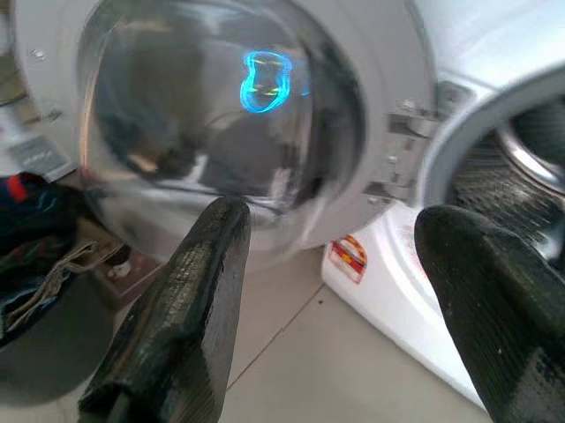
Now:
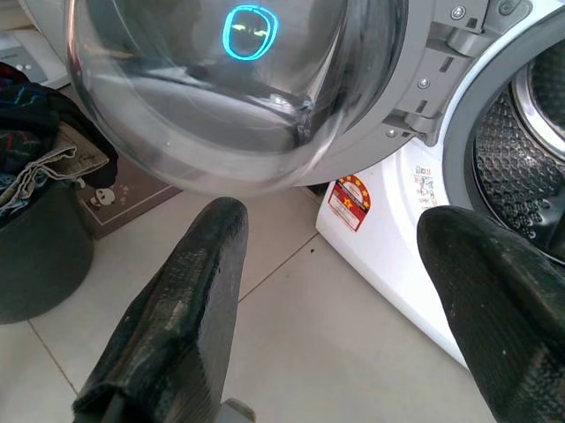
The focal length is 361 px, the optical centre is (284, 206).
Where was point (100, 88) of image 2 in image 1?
[113, 200]
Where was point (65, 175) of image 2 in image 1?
[87, 266]
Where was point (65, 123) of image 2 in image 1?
[81, 217]
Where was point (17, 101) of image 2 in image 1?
[40, 206]
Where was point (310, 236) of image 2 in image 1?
[317, 288]
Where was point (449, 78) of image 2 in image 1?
[415, 154]
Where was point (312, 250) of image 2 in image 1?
[320, 302]
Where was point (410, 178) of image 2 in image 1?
[398, 234]
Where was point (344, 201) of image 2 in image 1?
[343, 256]
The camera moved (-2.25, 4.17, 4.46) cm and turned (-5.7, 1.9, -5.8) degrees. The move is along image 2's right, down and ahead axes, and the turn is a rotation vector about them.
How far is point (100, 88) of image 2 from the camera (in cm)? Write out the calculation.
Match in image 1: (113, 200)
Lens distortion: small
Without the rotation = (113, 200) rotated by (5.7, -1.9, 5.8) degrees = (100, 145)
Parallax in y = 145 - 88 = 57 px
Pixels from centre = 145 - 206 = -61 px
Depth = (focal length × move down - pixels from centre × move ahead) / parallax = (361 × 4.17 - (-61) × 4.46) / 57 = (1505.37 - (-272.06)) / 57 = 1777.43 / 57 = 31.2 cm
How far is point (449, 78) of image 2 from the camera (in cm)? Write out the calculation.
Match in image 1: (415, 154)
Lens distortion: small
Without the rotation = (415, 154) rotated by (5.7, -1.9, 5.8) degrees = (410, 131)
Parallax in y = 131 - 78 = 53 px
Pixels from centre = 131 - 206 = -75 px
Depth = (focal length × move down - pixels from centre × move ahead) / parallax = (361 × 4.17 - (-75) × 4.46) / 53 = (1505.37 - (-334.5)) / 53 = 1839.87 / 53 = 34.7 cm
